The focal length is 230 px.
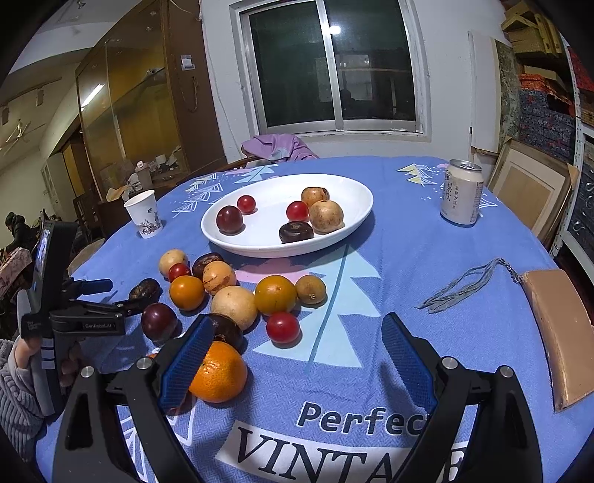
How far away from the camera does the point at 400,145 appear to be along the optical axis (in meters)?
1.185

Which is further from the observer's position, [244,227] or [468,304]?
[244,227]

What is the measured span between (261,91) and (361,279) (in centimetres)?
160.7

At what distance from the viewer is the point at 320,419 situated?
12.3 centimetres

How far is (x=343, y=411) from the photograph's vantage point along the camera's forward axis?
0.125 meters

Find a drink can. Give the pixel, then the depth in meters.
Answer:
[460,197], 0.256 meters

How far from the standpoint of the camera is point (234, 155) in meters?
1.473

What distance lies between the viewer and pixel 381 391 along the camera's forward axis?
0.131 m

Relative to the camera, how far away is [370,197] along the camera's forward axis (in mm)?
302

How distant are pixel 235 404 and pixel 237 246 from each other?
158 mm

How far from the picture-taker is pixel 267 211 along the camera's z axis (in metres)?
0.379

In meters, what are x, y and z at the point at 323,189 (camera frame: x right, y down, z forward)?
(0.037, -0.094, 0.328)

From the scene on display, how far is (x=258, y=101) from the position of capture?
1324 millimetres

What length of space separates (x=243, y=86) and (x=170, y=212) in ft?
3.994

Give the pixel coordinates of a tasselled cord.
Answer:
[468, 286]

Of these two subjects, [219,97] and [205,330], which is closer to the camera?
[205,330]

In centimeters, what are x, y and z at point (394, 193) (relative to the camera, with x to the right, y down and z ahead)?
(17.9, -11.2, 38.8)

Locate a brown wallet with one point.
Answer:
(561,334)

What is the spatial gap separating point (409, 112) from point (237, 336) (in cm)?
156.7

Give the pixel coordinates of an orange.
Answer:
[219, 373]

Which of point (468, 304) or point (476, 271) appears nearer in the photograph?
point (468, 304)
